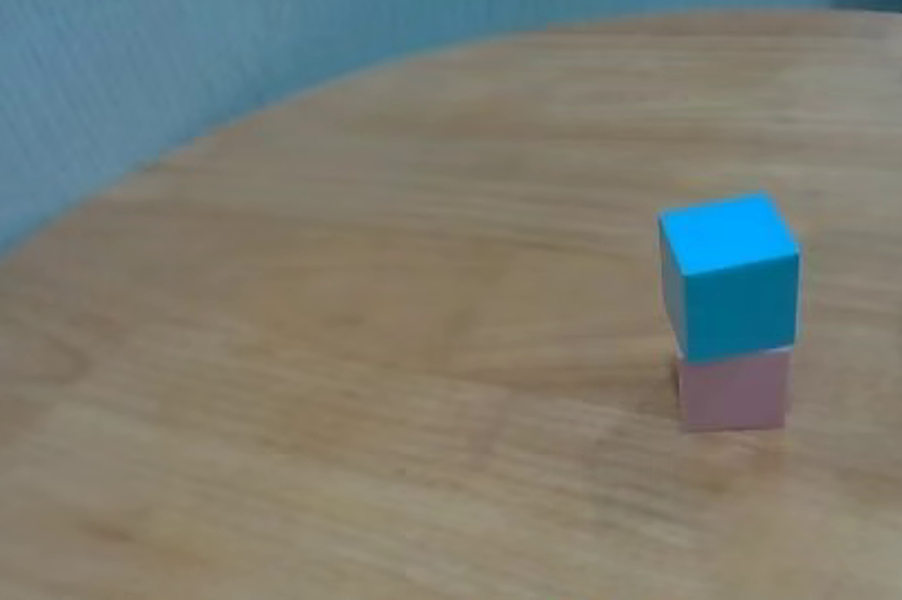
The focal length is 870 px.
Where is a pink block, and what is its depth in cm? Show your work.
Location: (739, 391)
Edge pixels: (679, 395), (789, 387)
Size in the image = √((789 − 679)² + (395 − 387)²) = 110 px
Real size ≈ 3.1 cm
Distance = focal length × real size / size in the image = 870 × 3.1 / 110 = 24.5 cm
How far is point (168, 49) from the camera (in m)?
0.439
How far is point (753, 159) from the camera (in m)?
0.360
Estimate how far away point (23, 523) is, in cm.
27.4
